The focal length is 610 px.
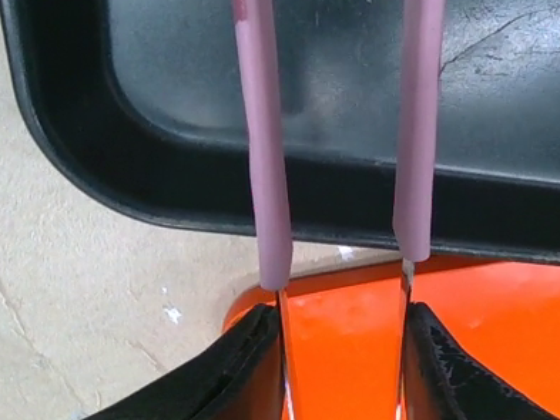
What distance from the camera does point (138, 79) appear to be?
0.182 m

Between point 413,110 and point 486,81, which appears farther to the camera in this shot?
point 486,81

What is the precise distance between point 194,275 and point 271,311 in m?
0.095

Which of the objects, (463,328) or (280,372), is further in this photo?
(463,328)

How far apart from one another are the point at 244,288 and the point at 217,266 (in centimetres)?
1.4

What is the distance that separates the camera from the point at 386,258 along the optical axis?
215 mm

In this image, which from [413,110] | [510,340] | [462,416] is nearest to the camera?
[462,416]

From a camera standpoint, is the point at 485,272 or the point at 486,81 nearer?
the point at 486,81

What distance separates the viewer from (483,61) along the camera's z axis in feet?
0.554

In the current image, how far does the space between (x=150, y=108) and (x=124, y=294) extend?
79 mm

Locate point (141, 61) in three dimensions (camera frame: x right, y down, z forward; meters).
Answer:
(-0.038, -0.041, 0.179)

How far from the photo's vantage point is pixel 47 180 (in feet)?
0.680

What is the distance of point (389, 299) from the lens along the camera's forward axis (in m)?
0.222

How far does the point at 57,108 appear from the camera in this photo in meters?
0.168

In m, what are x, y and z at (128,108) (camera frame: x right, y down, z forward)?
(-0.043, -0.029, 0.187)

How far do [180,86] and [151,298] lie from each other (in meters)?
0.088

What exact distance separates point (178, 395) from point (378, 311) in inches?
5.72

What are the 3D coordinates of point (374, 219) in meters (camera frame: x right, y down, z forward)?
(0.029, 0.003, 0.183)

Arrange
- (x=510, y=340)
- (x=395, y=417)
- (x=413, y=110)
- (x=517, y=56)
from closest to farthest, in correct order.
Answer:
1. (x=413, y=110)
2. (x=517, y=56)
3. (x=510, y=340)
4. (x=395, y=417)

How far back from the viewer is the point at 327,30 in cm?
16.8

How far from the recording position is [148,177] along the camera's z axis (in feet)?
0.602

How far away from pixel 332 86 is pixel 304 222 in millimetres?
41

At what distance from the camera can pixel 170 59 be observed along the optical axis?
7.00 inches
